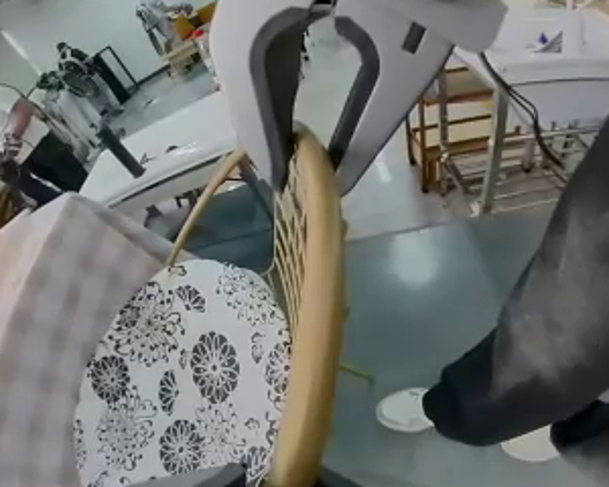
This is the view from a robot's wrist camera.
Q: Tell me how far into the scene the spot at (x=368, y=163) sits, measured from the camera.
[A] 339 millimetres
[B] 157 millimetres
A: [B]
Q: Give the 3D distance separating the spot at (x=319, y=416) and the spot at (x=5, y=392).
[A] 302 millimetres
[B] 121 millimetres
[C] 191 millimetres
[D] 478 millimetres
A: [D]
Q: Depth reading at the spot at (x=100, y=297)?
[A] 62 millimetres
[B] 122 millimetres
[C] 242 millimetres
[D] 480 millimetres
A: [D]
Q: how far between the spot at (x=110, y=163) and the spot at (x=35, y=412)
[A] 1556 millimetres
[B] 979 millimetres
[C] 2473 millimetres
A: [B]
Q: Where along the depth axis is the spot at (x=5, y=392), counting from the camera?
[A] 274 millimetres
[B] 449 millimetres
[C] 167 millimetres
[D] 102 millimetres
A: [A]
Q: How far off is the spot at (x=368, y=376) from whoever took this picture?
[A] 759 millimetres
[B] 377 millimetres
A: [A]
